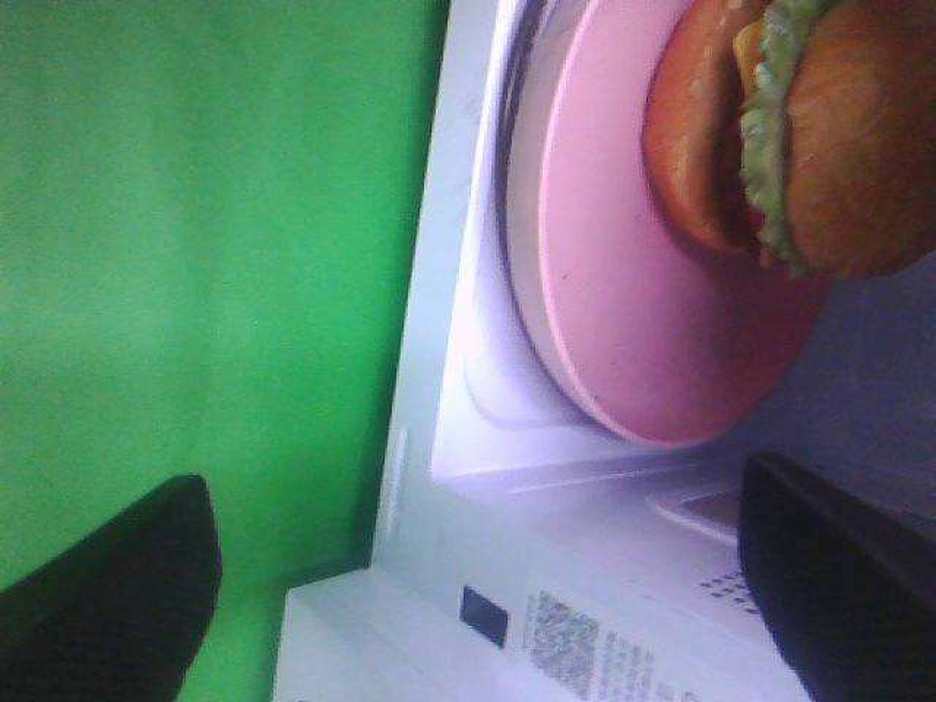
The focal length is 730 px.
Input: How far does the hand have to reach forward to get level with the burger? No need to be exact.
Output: 141 mm along the approach axis.
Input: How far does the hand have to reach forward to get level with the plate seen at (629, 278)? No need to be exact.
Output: 176 mm along the approach axis.
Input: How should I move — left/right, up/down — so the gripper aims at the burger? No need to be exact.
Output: 110 mm right and 45 mm up should do it.
